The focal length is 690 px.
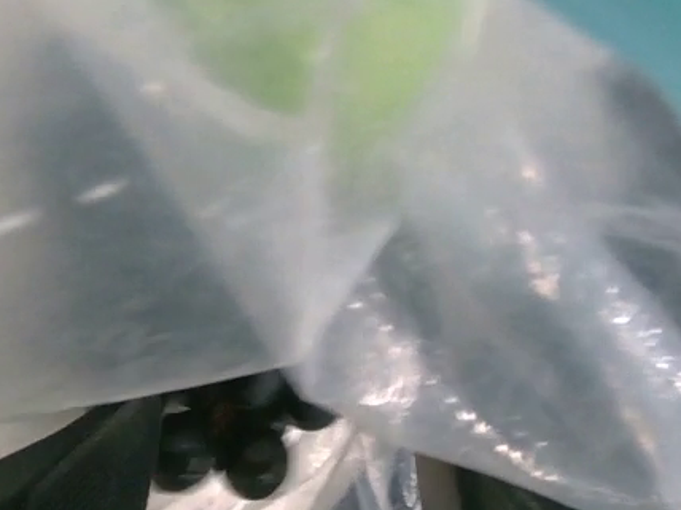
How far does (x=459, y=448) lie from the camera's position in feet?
0.350

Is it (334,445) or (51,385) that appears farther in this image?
(334,445)

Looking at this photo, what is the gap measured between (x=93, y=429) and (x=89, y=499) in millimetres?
11

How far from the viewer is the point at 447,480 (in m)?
0.115

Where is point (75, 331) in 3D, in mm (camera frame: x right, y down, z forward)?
(-56, 16, 143)

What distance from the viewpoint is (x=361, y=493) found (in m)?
0.303

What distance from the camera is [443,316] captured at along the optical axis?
15.8cm

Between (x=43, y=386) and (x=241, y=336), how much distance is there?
44mm

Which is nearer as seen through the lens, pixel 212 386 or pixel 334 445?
pixel 212 386

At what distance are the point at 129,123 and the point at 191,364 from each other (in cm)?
5.3

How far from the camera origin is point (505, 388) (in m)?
0.157

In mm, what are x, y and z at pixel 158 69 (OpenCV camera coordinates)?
(-39, -39, 148)

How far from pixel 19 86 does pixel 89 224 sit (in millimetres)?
30

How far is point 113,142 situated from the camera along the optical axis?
0.476 feet

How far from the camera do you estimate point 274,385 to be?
0.457ft

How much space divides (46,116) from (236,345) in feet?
0.195

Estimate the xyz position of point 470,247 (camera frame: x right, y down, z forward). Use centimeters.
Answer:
(2.9, -0.2, 15.9)

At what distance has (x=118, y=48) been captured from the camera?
0.468 feet

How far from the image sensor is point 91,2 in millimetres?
137

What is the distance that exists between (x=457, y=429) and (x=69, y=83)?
0.100m
